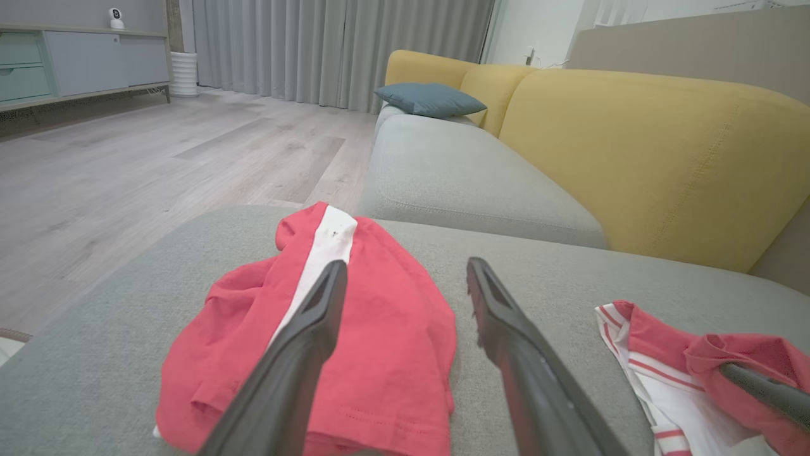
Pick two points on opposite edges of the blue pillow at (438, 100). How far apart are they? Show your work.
Real span ≈ 54.8 cm
Endpoints: (383, 99), (480, 102)
Apparent span = sqrt((480 - 383)^2 + (102 - 99)^2) = 97 px
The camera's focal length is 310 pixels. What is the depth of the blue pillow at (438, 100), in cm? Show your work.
Distance = focal length * real span / apparent span = 310 * 54.8 / 97 = 175.1 cm
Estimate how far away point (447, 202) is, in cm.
64.9
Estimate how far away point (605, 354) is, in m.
0.28
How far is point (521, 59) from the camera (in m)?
2.23
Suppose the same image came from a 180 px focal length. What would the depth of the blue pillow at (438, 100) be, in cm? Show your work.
Distance = focal length * real span / apparent span = 180 * 54.8 / 97 = 101.7 cm
